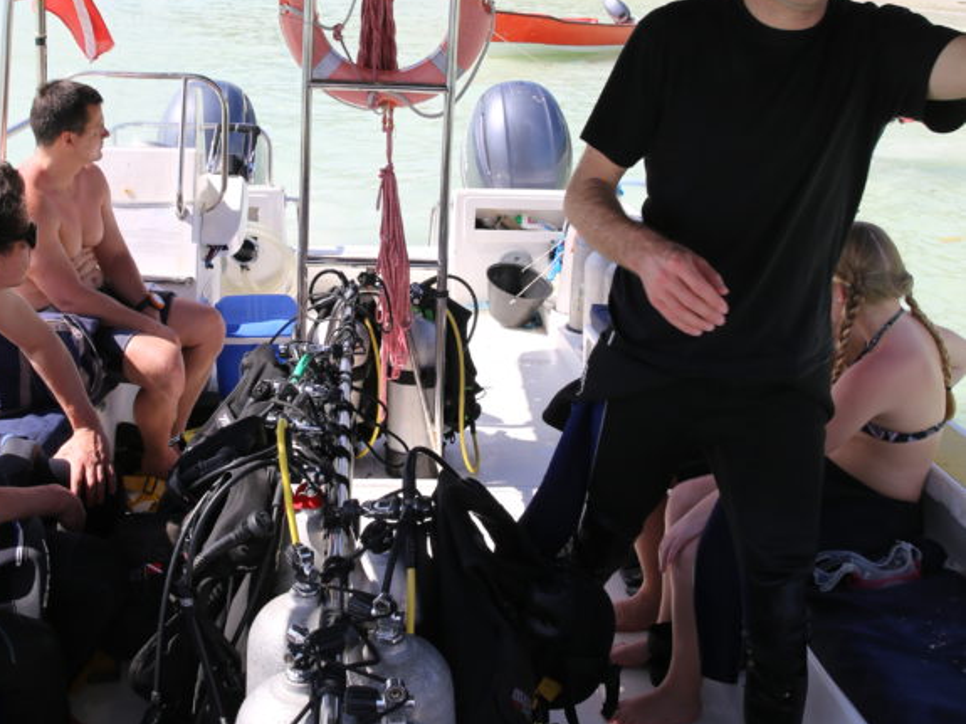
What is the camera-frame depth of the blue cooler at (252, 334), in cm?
408.6
